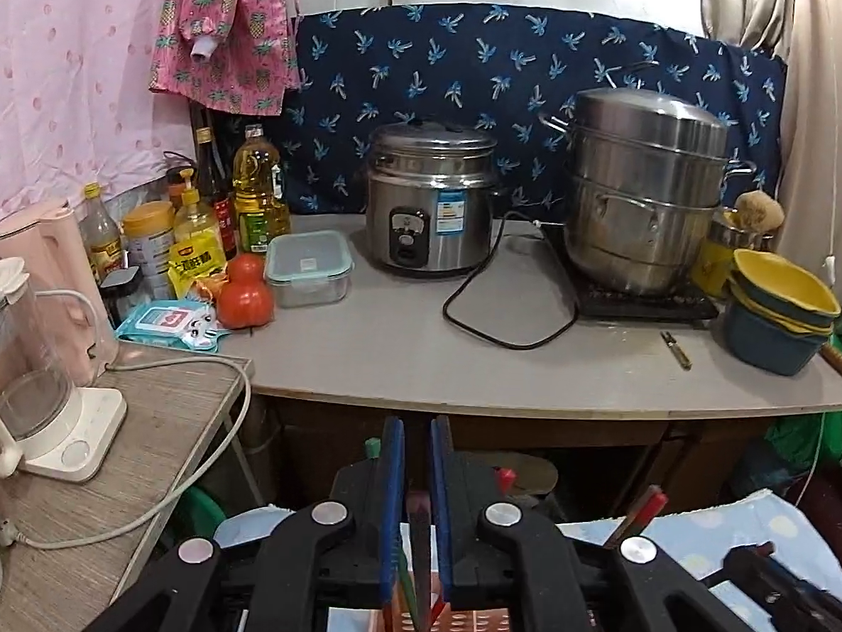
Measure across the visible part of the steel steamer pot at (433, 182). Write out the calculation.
Real size ≈ 22.0 cm
Edges: (367, 191), (491, 202)
Size in the image = √((491 - 367)² + (202 - 191)²) = 124 px
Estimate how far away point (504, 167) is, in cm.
96.9
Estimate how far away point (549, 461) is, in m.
0.987
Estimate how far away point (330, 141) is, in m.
0.978
